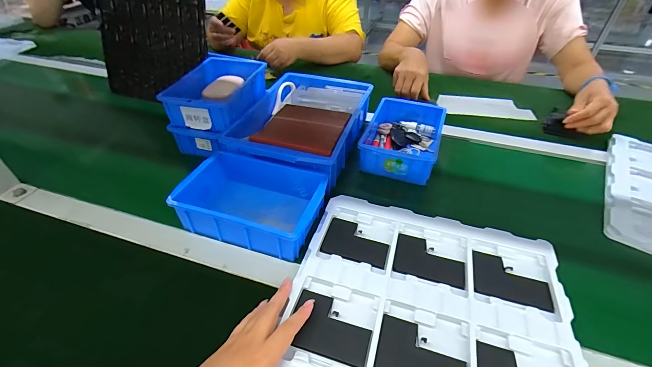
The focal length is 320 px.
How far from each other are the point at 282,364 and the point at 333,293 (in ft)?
0.332

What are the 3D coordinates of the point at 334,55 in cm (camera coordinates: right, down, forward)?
(2.8, -41.0, 101.7)

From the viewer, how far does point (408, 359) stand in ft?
1.096

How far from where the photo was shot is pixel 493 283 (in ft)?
1.324

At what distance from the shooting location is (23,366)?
351mm

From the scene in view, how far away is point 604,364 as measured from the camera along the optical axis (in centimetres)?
34.1

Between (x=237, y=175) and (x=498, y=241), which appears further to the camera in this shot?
(x=237, y=175)

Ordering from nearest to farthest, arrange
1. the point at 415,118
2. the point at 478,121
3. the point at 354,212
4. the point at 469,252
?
the point at 469,252
the point at 354,212
the point at 415,118
the point at 478,121

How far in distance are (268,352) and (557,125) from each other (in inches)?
29.16

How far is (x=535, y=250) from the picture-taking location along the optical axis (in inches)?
17.30

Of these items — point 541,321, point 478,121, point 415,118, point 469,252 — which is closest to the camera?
point 541,321

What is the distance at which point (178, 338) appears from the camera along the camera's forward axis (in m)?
0.508

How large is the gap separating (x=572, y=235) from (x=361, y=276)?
0.506m

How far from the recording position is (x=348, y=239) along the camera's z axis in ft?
1.520

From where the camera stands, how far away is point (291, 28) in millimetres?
1140

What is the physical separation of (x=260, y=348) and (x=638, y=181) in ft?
2.275

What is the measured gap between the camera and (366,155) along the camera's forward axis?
0.567 metres

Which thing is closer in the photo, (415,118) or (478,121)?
(415,118)

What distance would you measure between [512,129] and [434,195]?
248 millimetres

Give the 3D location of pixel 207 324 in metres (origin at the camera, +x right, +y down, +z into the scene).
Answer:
(-0.202, 0.241, 0.542)

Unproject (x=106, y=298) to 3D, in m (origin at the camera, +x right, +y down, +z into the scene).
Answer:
(-0.282, 0.148, 0.407)

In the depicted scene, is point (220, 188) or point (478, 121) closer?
point (220, 188)

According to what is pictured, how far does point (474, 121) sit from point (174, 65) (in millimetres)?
763
